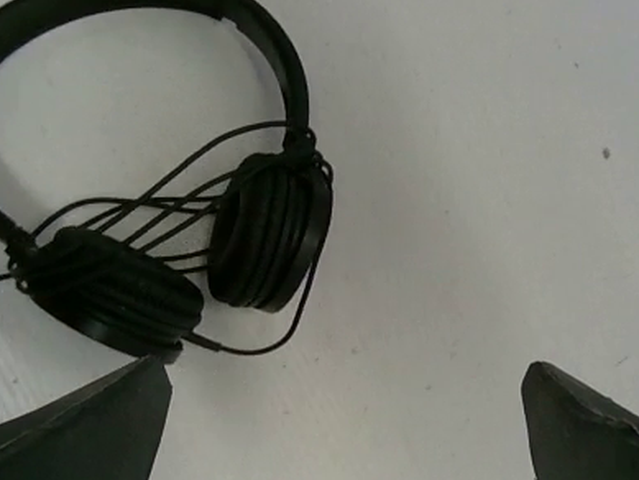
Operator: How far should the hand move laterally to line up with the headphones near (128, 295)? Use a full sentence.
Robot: Compared with the fingertips, the headphones near (128, 295) sits off to the side by 9.0 centimetres to the left.
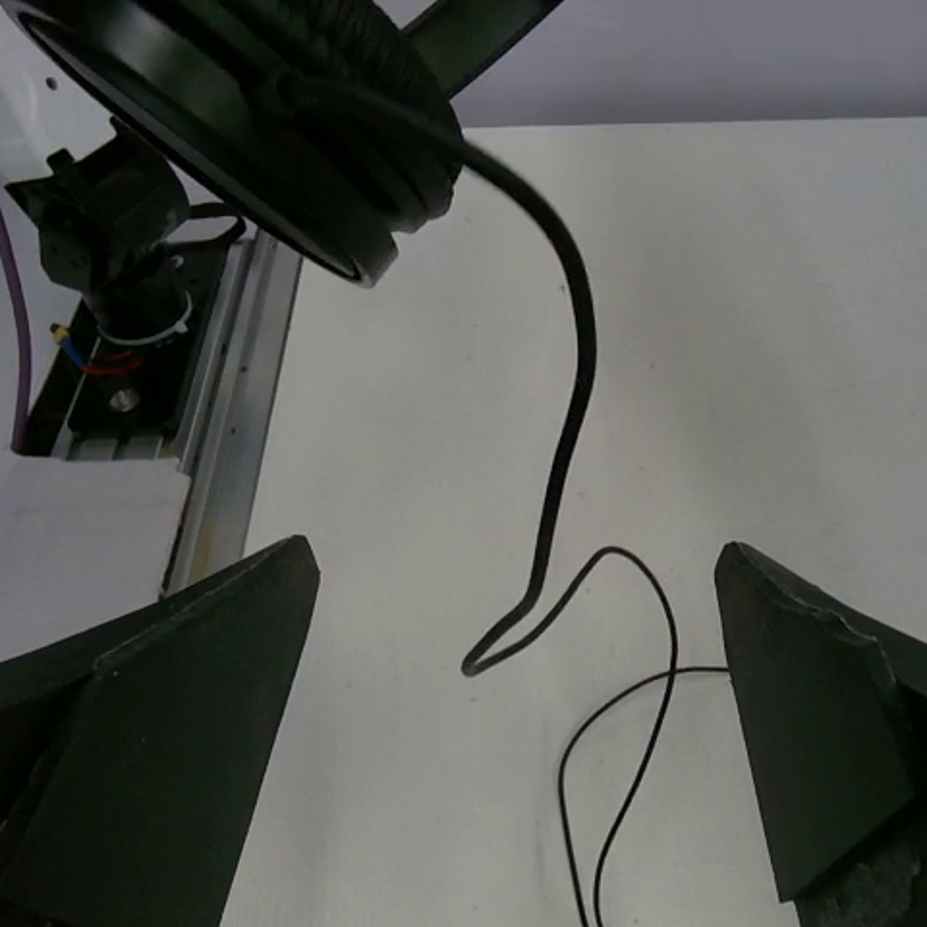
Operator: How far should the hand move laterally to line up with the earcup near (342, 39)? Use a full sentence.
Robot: Compared with the fingertips, the earcup near (342, 39) sits off to the side by 2.3 centimetres to the left.
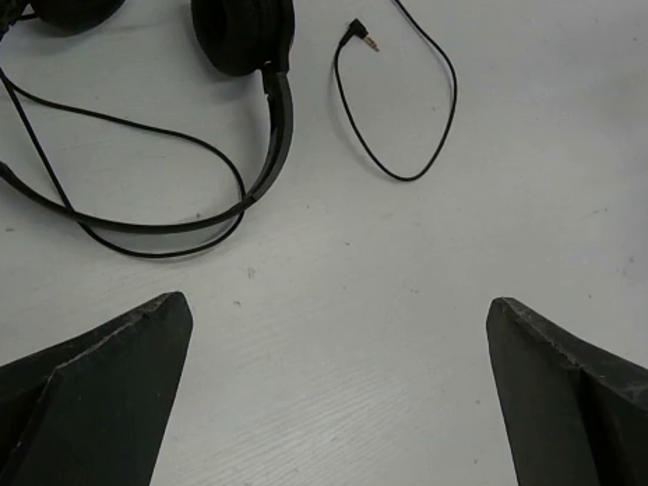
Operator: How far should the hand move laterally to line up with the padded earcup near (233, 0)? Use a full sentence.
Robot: Compared with the fingertips, the padded earcup near (233, 0) sits off to the side by 6.1 centimetres to the left.
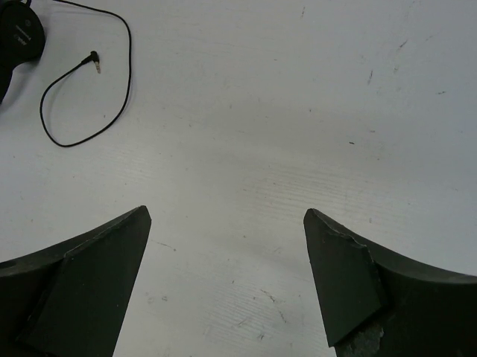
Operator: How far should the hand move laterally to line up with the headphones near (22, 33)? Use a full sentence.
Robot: Compared with the fingertips, the headphones near (22, 33) sits off to the side by 26.3 centimetres to the left.
